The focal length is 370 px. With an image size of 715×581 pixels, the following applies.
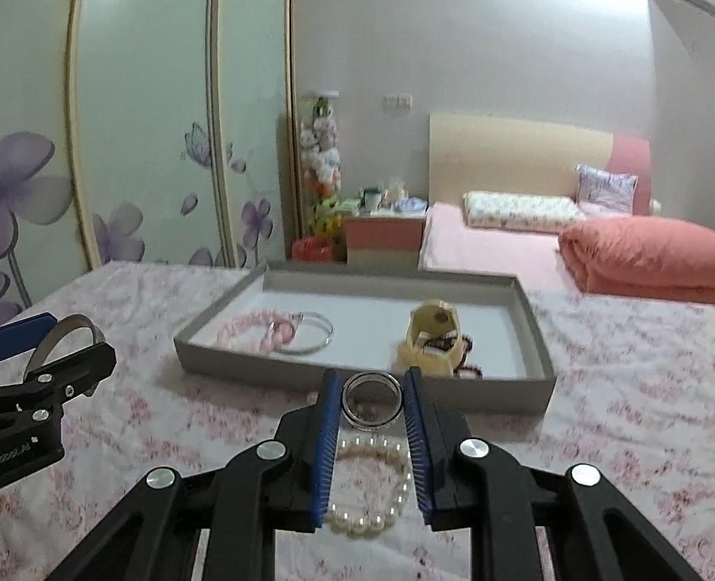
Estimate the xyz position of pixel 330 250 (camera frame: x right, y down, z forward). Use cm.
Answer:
(-15.6, -23.0, 212.9)

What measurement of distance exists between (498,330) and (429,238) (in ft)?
4.336

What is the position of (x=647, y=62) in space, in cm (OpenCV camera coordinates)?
(185.6, -148.0, 146.4)

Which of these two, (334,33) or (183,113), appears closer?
(183,113)

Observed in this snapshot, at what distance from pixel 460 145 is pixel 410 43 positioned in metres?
0.715

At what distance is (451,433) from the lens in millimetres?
84

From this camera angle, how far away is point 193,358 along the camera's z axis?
304 mm

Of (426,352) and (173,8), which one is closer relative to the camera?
(426,352)

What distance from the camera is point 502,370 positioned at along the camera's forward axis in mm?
303

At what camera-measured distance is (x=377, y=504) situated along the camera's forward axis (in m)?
0.192

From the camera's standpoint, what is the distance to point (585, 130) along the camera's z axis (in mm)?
1750

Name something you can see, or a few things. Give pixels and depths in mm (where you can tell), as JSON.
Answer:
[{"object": "clear bangle", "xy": [372, 401]}, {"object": "grey tray", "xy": [231, 362], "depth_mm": 293}, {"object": "pearl bracelet", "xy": [374, 521]}, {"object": "pink floral cloth", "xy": [672, 437], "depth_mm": 192}]

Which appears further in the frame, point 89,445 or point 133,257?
point 133,257

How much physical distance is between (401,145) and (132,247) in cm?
164.1

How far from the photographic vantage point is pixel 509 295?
1.345 feet

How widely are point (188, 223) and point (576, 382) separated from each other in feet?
4.889

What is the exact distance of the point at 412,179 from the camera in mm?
2194

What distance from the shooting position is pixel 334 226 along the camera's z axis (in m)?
2.183
